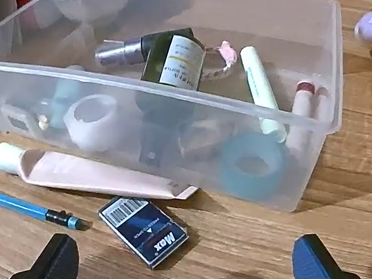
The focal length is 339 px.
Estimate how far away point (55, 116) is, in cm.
21.0
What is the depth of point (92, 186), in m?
0.202
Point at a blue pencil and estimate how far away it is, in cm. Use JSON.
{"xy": [10, 201], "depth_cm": 20.2}
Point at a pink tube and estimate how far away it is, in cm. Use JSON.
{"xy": [90, 169], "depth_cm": 21.1}
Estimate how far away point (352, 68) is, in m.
0.294
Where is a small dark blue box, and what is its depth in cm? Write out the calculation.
Location: (145, 231)
Opposite edges: (124, 243), (159, 209)
Span in pixels = sqrt((159 - 124)^2 + (243 - 209)^2) = 49 px
Actual span: about 2.8 cm
Depth = focal length * actual span / span in pixels = 339 * 2.8 / 49 = 19.4 cm
